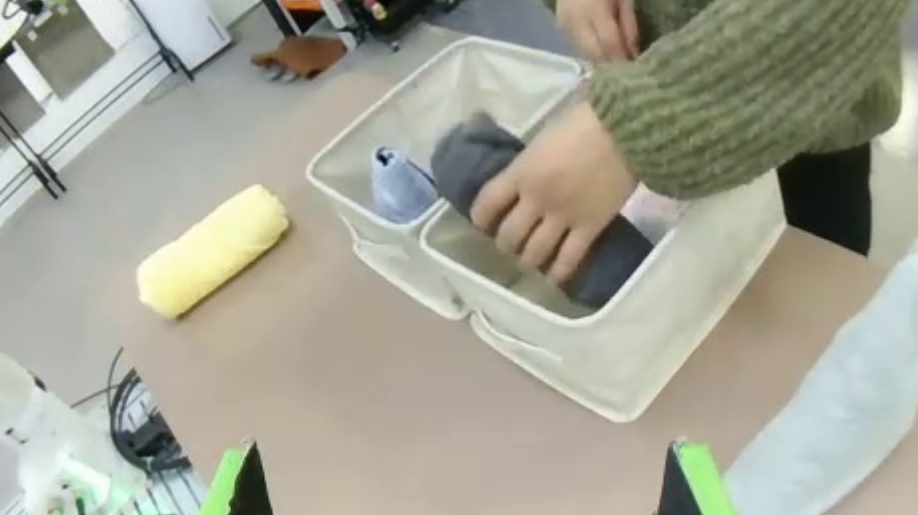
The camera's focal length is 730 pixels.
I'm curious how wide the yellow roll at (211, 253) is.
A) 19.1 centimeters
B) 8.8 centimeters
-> B
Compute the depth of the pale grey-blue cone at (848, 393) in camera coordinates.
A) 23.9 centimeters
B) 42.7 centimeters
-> B
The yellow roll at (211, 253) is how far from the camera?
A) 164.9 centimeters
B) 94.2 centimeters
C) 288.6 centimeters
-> B
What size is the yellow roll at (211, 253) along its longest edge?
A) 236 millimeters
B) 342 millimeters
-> A
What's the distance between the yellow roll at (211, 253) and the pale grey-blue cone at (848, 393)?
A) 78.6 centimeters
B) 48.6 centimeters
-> A
